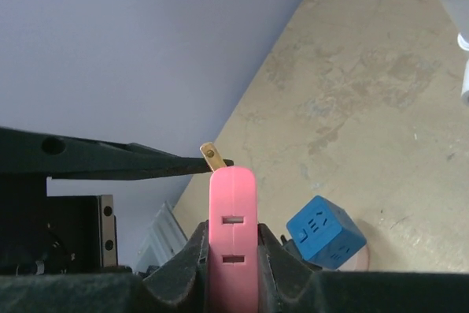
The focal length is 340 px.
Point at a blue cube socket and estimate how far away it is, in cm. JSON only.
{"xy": [326, 234], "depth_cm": 38.4}
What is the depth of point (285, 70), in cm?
70.2
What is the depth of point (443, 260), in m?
0.367
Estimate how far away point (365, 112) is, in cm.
51.6
